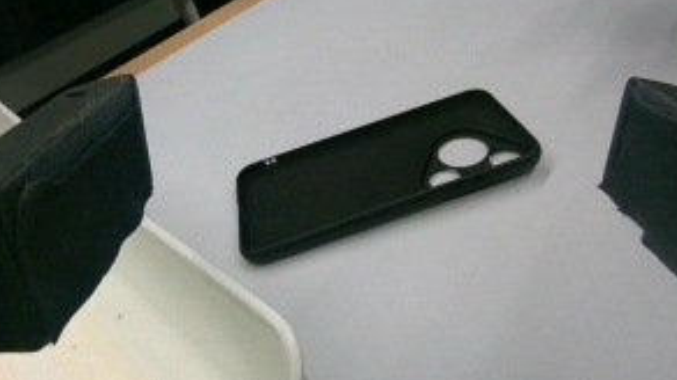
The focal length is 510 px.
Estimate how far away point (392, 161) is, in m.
0.299
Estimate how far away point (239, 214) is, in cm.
28.4
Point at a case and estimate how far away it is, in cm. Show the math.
Location: (388, 172)
Endpoints: (239, 220), (520, 123)
Size in the image = sqrt((520 - 239)^2 + (220 - 123)^2) = 297 px
Actual size ≈ 17.1 cm
Depth = focal length * actual size / size in the image = 510 * 17.1 / 297 = 29.4 cm
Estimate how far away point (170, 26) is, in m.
2.017
